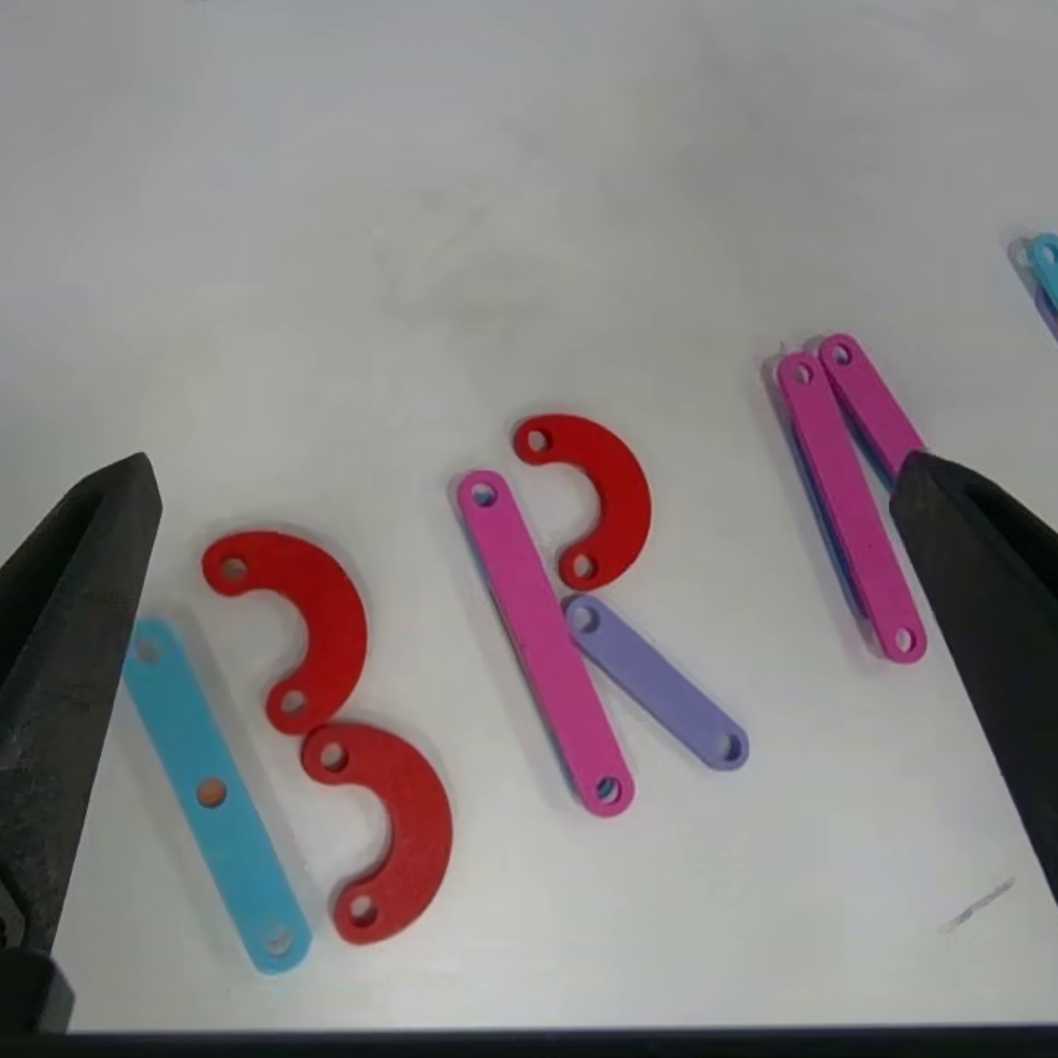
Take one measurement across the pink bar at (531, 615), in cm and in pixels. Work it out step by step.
Physical span ≈ 13.1 cm
Edge pixels: (471, 472), (616, 815)
Apparent span = √((616 - 471)² + (815 - 472)²) = 372 px
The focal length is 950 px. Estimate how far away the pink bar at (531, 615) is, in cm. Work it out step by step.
Distance = focal length · physical span / apparent span = 950 · 13.1 / 372 = 33.5 cm
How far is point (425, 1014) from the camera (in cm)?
31.1
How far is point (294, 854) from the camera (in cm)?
31.5
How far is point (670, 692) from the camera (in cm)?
34.8
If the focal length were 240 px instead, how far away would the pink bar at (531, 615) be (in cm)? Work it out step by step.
Distance = focal length · physical span / apparent span = 240 · 13.1 / 372 = 8.5 cm
